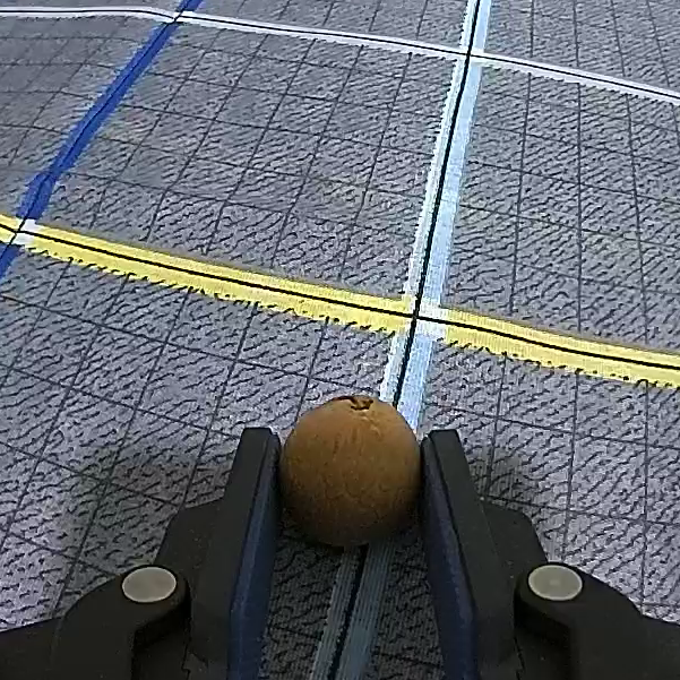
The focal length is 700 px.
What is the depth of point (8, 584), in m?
0.111
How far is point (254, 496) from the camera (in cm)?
9.5
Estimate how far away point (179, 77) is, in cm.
20.9
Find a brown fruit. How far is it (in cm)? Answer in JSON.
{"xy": [349, 482], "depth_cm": 10.6}
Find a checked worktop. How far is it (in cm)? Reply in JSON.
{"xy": [578, 186], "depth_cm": 17.8}
